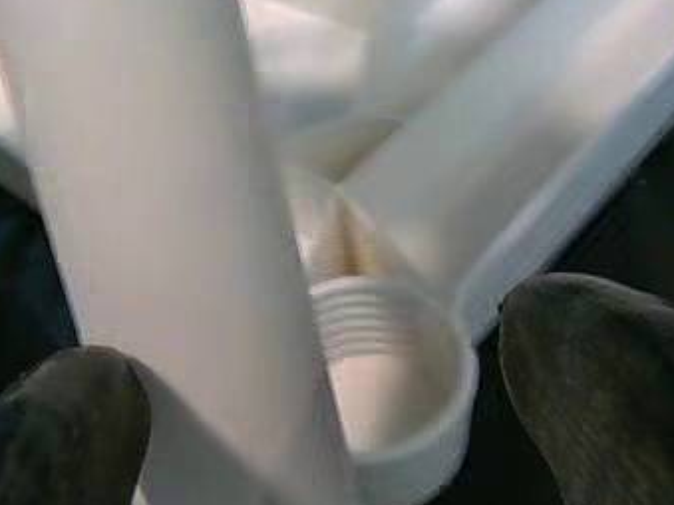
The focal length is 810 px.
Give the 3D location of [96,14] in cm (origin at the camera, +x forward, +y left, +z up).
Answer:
(8.7, 2.7, 2.6)

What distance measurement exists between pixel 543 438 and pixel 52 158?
0.216ft

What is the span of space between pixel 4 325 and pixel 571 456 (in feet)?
0.631

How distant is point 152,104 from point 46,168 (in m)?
0.017

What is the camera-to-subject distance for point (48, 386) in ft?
0.259

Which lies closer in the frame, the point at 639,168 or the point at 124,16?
the point at 124,16

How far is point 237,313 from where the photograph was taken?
9.7 cm

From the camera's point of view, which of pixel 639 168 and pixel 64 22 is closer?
pixel 64 22

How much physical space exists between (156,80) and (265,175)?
0.059 ft

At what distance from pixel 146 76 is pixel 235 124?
12 mm

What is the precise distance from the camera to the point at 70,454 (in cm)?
7.3

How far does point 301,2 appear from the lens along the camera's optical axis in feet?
1.048

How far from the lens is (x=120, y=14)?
0.087m

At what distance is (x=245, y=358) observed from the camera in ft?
0.321

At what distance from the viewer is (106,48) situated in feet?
0.288

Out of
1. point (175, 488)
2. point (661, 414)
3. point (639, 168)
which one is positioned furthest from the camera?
point (639, 168)

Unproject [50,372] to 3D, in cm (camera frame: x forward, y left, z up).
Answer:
(8.1, 3.0, -1.3)

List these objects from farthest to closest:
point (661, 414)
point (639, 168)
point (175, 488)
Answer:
point (639, 168)
point (175, 488)
point (661, 414)

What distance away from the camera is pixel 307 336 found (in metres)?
0.106

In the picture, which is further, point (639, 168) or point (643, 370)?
point (639, 168)

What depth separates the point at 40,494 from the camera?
0.216 ft

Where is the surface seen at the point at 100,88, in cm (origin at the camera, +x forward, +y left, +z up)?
(8.9, 2.7, 1.9)
